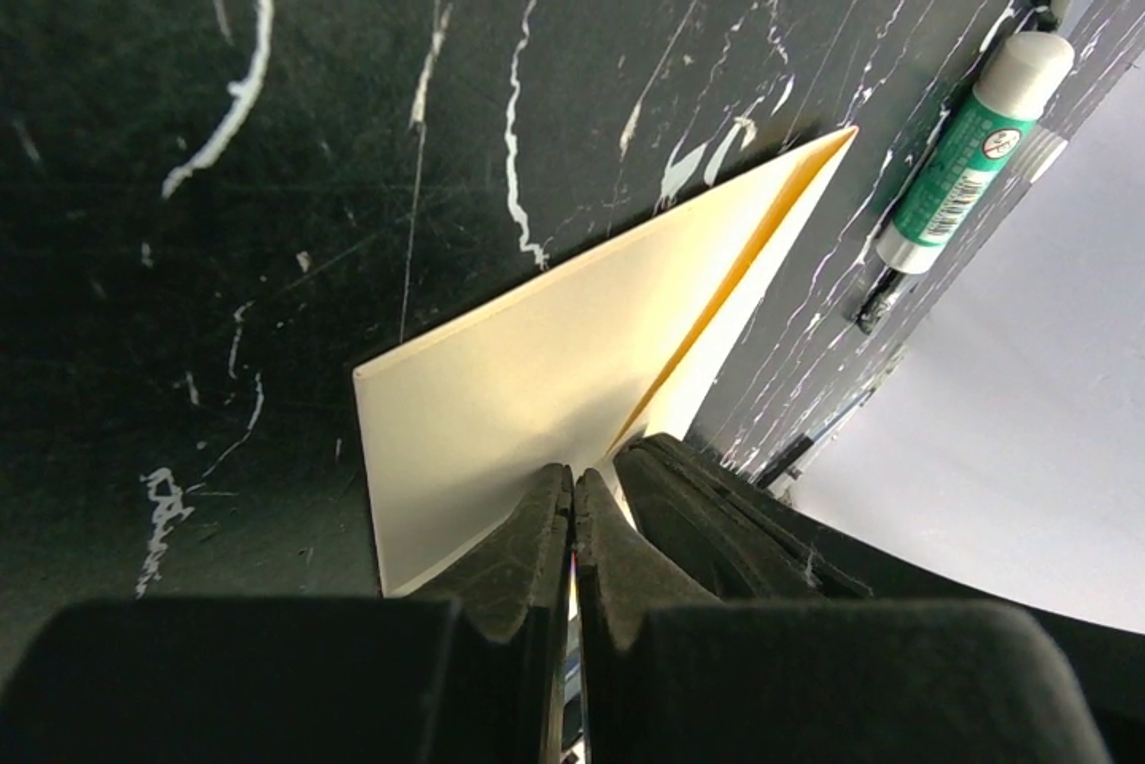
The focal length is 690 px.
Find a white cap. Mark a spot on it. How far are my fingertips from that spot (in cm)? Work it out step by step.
Where the fingertips would meet: pixel (568, 470), depth ≈ 14.9 cm
White cap: pixel (1029, 67), depth ≈ 17.7 cm
Ahead = object depth − fingertip depth = 17.7 − 14.9 = 2.8 cm
Right of the fingertips ≈ 12.0 cm
Down from the fingertips ≈ -10.1 cm
Total distance = √(ahead² + right² + down²) = √(2.8² + 12.0² + (-10.1)²) = 15.9 cm
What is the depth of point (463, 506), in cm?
12.5
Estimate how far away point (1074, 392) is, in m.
0.603
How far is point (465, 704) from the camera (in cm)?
3.9
